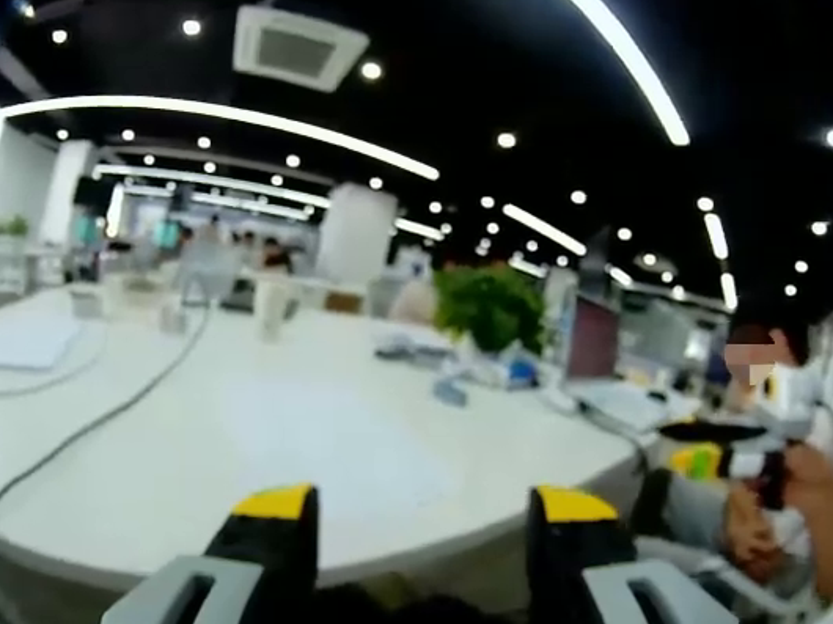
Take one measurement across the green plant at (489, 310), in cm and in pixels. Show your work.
Actual size ≈ 21.2 cm
Edges: (489, 267), (489, 352)
Apparent size = 352 − 267 = 85 px
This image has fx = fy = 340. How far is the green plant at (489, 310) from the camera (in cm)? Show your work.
Depth = focal length × actual size / apparent size = 340 × 21.2 / 85 = 84.8 cm
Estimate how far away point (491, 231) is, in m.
5.683
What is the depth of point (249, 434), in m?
0.316
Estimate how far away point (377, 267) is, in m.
5.391
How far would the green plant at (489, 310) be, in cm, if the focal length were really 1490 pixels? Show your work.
Depth = focal length × actual size / apparent size = 1490 × 21.2 / 85 = 371.6 cm
